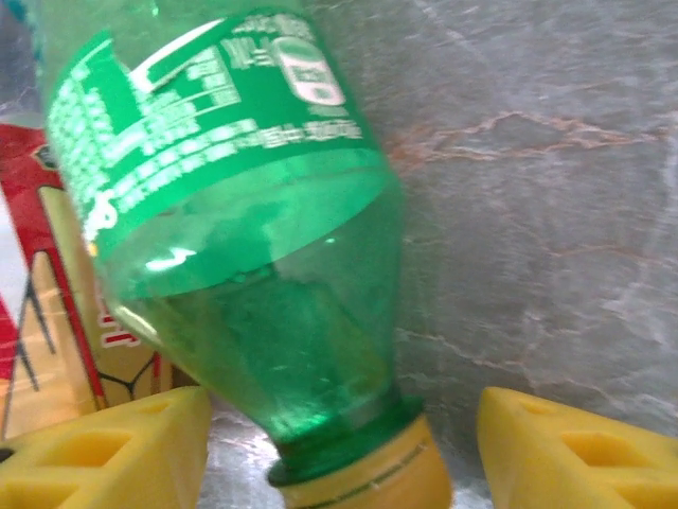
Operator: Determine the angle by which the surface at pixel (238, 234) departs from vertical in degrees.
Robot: 60°
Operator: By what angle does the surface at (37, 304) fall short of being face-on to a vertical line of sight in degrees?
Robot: 52°
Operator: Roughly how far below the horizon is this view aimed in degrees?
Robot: 70°
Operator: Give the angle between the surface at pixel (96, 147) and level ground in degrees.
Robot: 6°
